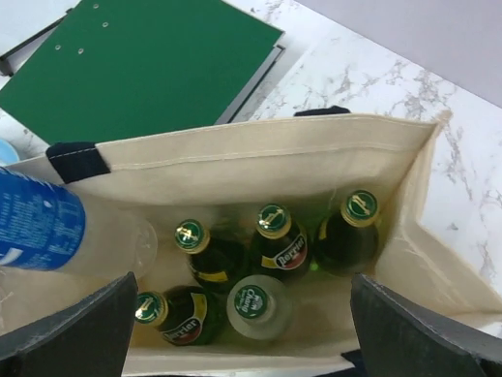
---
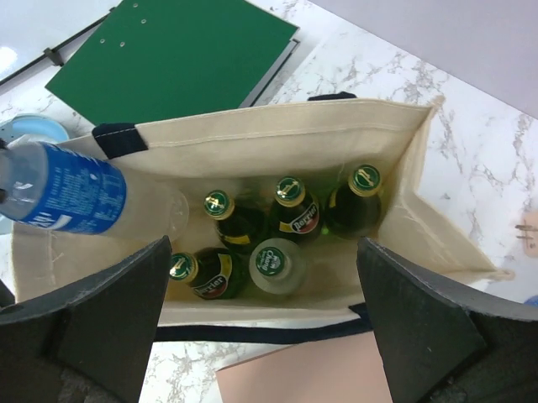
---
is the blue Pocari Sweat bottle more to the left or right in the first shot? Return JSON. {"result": "left"}
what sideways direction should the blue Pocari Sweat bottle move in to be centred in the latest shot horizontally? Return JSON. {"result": "right"}
